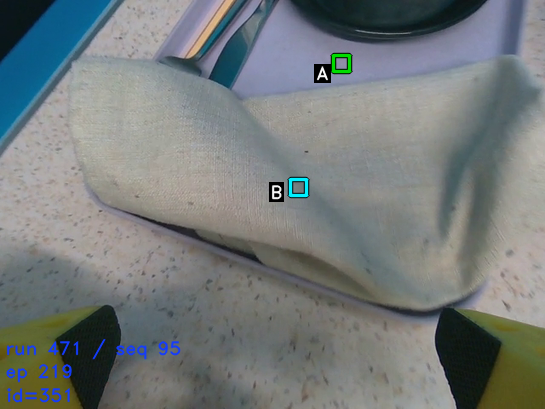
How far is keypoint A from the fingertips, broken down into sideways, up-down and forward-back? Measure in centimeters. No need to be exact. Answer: right by 4, up by 6, forward by 17
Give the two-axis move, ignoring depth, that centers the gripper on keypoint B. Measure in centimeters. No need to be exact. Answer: right by 1, up by 1
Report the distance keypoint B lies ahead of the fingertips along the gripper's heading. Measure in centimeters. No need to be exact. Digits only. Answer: 7
